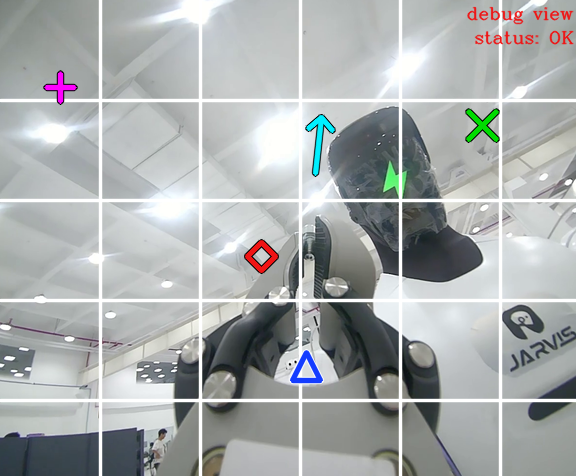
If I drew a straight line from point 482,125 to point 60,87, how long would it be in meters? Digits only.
4.92
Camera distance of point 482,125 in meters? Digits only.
2.74
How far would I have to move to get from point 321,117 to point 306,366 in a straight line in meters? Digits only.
2.82
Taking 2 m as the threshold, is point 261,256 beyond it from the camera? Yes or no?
yes
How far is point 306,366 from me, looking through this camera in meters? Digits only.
0.36
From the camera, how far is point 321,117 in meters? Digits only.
2.57
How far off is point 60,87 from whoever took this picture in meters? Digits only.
2.15
